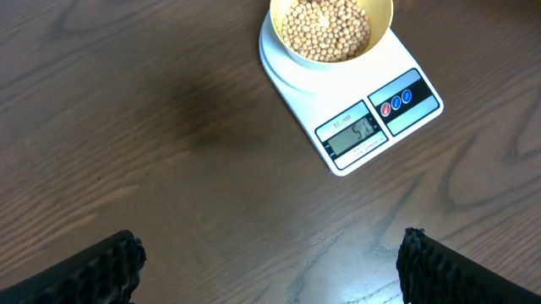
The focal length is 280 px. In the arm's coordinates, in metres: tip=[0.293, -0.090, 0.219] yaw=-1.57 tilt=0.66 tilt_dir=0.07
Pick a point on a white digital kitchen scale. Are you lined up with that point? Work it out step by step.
White digital kitchen scale: pixel (359, 108)
Spot straight below the gripper: (282, 221)
Error right in the picture ≈ 0.088 m
Error up in the picture ≈ 0.126 m
Picture right, in the arm's axes = (cos(yaw), sin(yaw)) = (cos(-1.57), sin(-1.57)) = (0.001, -1.000)
Picture up, in the arm's axes = (-sin(yaw), cos(yaw)) = (1.000, 0.001)
Move = error right × picture right + error up × picture up = 0.088 × (0.001, -1.000) + 0.126 × (1.000, 0.001) = (0.126, -0.088) m
Goal = tip + move = (0.293, -0.090) + (0.126, -0.088) = (0.419, -0.178) m
Length of the move = √(0.126² + (-0.088)²) = 0.154 m
Lined up (within 0.02 m)? 0.154 ≥ 0.02, so no
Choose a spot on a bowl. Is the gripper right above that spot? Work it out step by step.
Bowl: pixel (378, 19)
Spot straight below the gripper: (282, 221)
Error right in the picture ≈ 0.102 m
Error up in the picture ≈ 0.208 m
Picture right, in the arm's axes = (cos(yaw), sin(yaw)) = (cos(-1.57), sin(-1.57)) = (0.001, -1.000)
Picture up, in the arm's axes = (-sin(yaw), cos(yaw)) = (1.000, 0.001)
Move = error right × picture right + error up × picture up = 0.102 × (0.001, -1.000) + 0.208 × (1.000, 0.001) = (0.208, -0.102) m
Goal = tip + move = (0.293, -0.090) + (0.208, -0.102) = (0.501, -0.192) m
Length of the move = √(0.208² + (-0.102)²) = 0.232 m
Lined up (within 0.02 m)? 0.232 ≥ 0.02, so no
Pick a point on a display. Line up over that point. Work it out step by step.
Display: pixel (353, 134)
Spot straight below the gripper: (282, 221)
Error right in the picture ≈ 0.081 m
Error up in the picture ≈ 0.097 m
Picture right, in the arm's axes = (cos(yaw), sin(yaw)) = (cos(-1.57), sin(-1.57)) = (0.001, -1.000)
Picture up, in the arm's axes = (-sin(yaw), cos(yaw)) = (1.000, 0.001)
Move = error right × picture right + error up × picture up = 0.081 × (0.001, -1.000) + 0.097 × (1.000, 0.001) = (0.097, -0.081) m
Goal = tip + move = (0.293, -0.090) + (0.097, -0.081) = (0.390, -0.171) m
Length of the move = √(0.097² + (-0.081)²) = 0.126 m
Lined up to begin with (within 0.02 m)? 0.126 ≥ 0.02, so no
